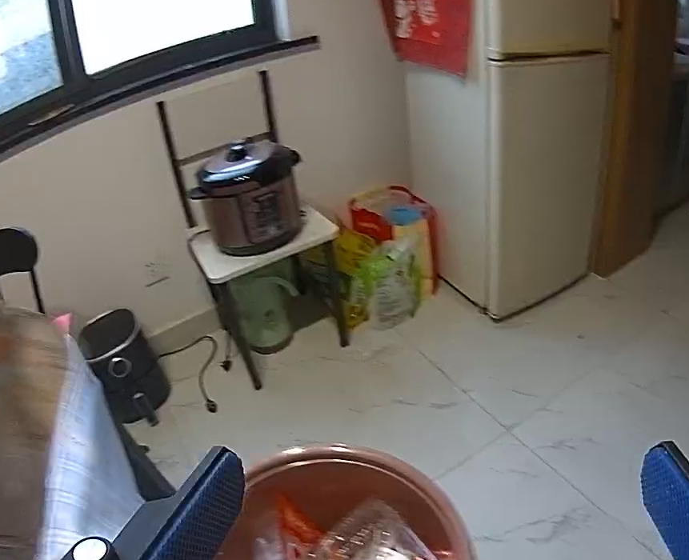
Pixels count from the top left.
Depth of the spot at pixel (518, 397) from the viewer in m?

1.30

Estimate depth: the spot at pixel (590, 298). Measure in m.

1.59

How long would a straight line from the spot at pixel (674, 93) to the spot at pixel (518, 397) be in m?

1.44

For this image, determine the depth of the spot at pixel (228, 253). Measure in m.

1.33

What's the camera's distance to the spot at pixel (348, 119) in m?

1.64

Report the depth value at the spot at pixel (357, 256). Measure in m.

1.55

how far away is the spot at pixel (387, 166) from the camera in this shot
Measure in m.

1.79

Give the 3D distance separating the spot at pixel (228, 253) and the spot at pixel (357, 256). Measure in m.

0.42

